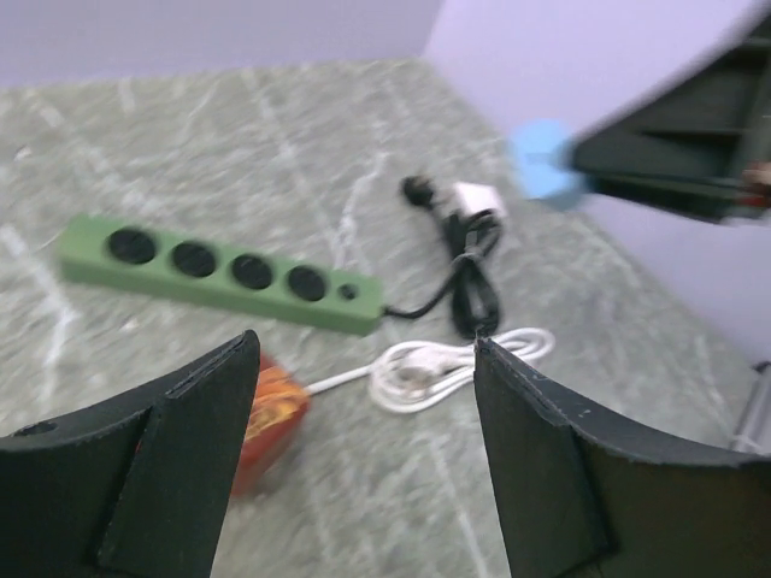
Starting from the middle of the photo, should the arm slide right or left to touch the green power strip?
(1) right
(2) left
2

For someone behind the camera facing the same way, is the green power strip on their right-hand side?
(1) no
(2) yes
1

